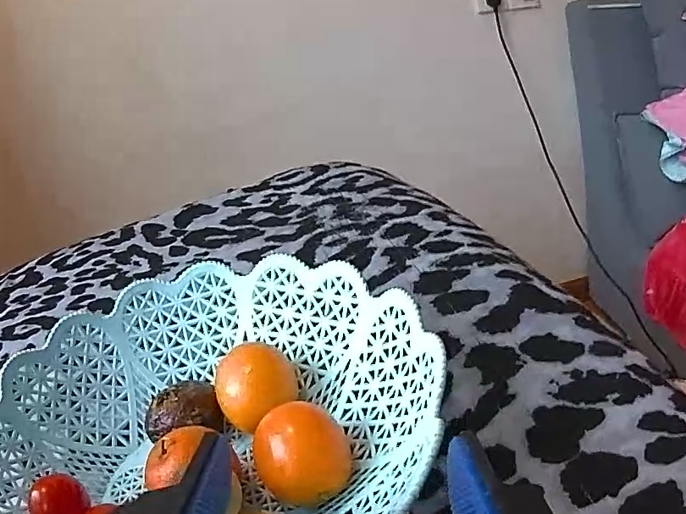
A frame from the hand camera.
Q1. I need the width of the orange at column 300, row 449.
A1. 3.6 cm

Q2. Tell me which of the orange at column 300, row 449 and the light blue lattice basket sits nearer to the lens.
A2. The orange

